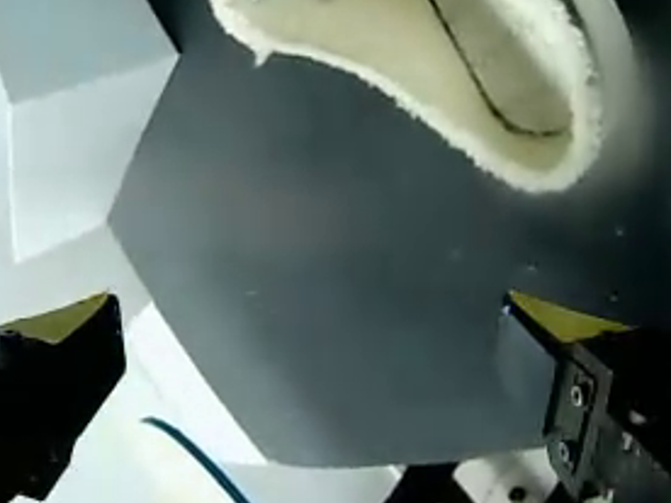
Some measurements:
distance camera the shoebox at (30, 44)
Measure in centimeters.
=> Roughly 30 centimeters.
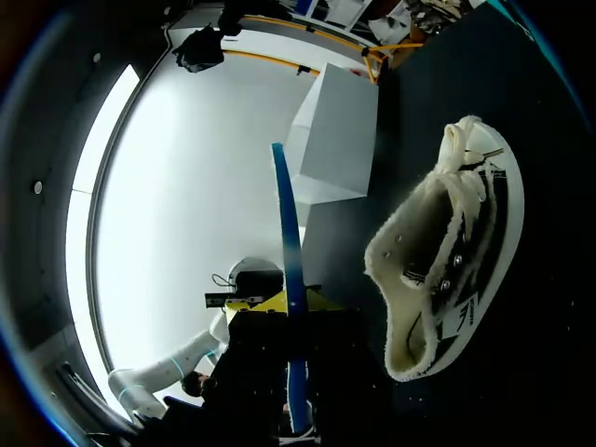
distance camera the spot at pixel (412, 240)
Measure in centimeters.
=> Roughly 15 centimeters.
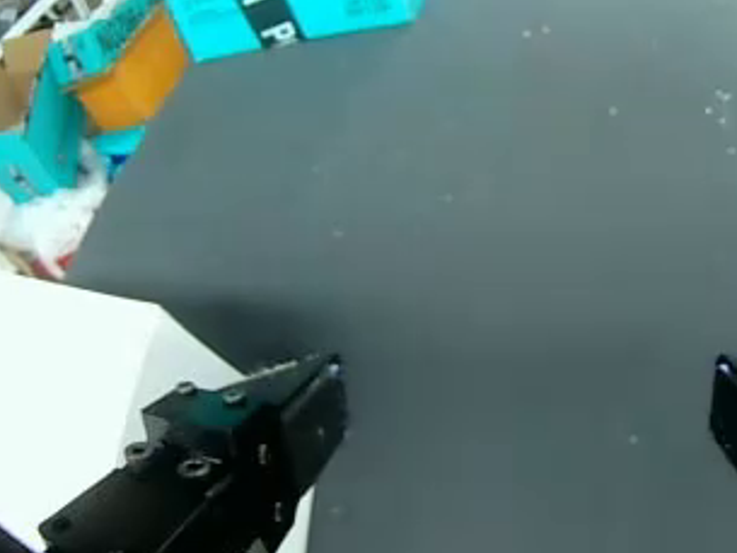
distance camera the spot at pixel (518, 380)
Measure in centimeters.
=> Roughly 26 centimeters.
